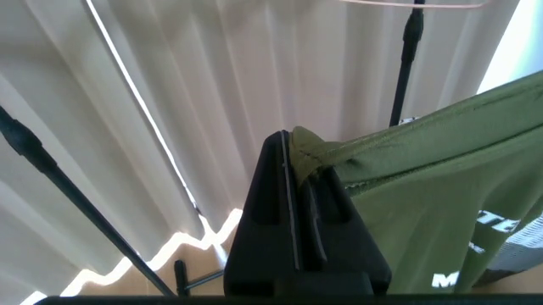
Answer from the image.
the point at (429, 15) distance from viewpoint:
845 millimeters
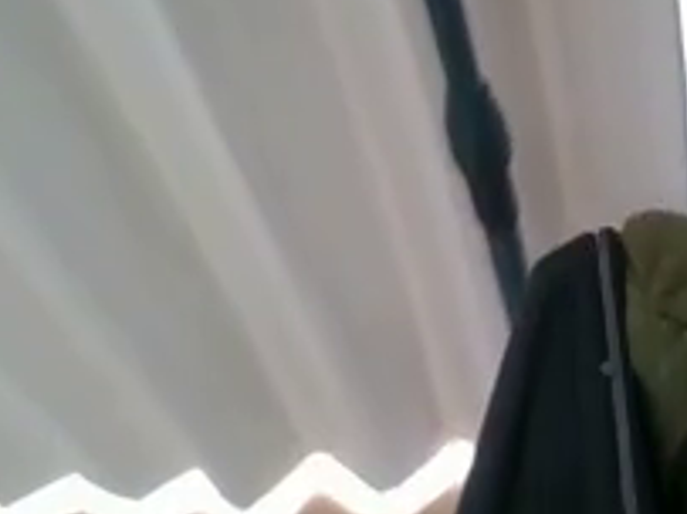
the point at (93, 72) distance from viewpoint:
932 millimeters
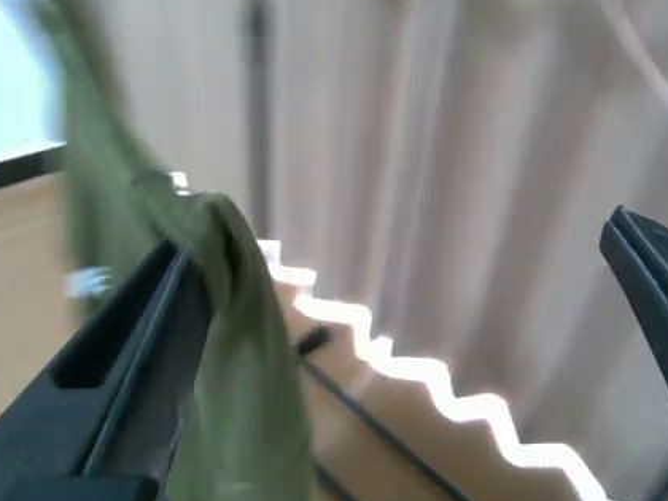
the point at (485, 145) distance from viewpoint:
794 millimeters
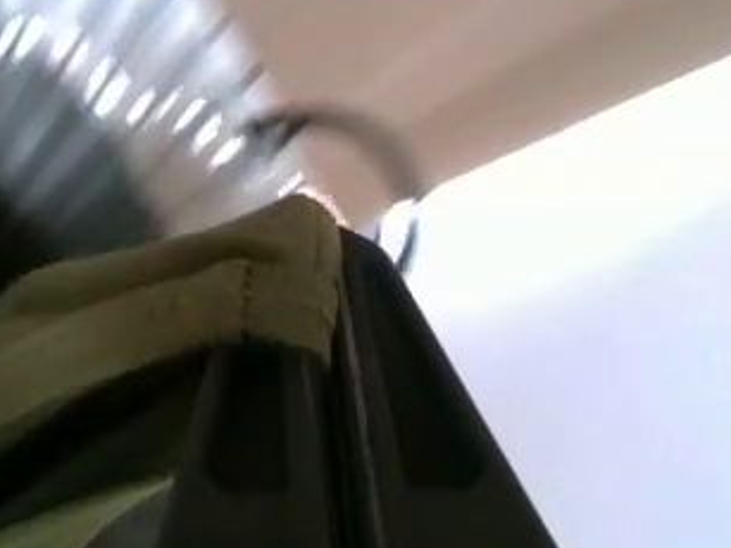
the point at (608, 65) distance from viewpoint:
795 millimeters
